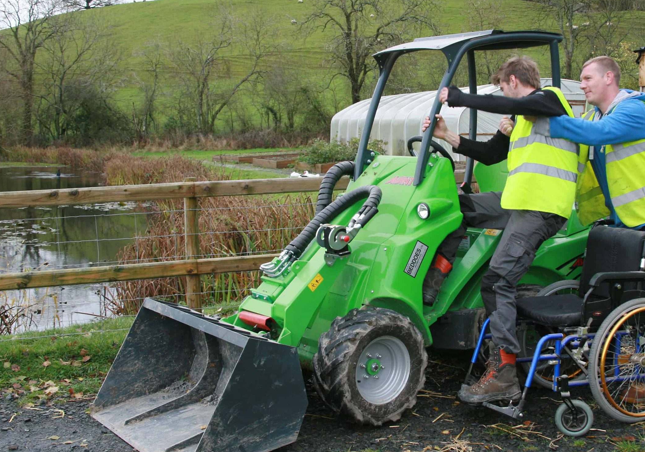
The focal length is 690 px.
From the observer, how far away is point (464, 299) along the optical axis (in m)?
4.93

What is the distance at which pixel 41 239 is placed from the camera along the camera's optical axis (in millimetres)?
14397

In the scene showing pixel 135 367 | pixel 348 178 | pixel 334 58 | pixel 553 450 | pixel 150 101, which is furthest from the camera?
pixel 150 101

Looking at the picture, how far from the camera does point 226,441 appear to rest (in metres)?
3.69

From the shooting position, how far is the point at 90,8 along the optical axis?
6104 centimetres

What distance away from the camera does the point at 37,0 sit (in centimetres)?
4501

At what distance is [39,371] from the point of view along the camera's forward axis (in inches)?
218

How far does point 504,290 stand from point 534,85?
133 centimetres

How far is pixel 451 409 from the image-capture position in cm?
460

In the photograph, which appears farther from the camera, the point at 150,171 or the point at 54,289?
the point at 150,171

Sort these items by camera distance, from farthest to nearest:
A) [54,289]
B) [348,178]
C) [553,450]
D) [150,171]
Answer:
[150,171] > [54,289] > [348,178] > [553,450]

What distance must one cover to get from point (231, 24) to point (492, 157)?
149 ft

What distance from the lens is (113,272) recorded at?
19.5ft

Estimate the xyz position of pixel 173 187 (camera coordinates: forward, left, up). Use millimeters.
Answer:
(6163, 1315, 342)

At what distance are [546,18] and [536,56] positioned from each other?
4673 mm

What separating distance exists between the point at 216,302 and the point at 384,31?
27390mm

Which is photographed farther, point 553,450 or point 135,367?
point 135,367

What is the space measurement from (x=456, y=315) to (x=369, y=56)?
29.7 m

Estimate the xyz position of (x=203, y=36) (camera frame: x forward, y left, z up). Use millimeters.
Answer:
(52071, 8825, 14090)

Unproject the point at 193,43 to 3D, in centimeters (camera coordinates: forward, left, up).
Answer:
(4759, 875, 1241)

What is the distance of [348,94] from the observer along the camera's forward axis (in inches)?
1551

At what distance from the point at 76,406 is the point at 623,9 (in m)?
35.3

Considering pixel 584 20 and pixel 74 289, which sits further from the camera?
pixel 584 20
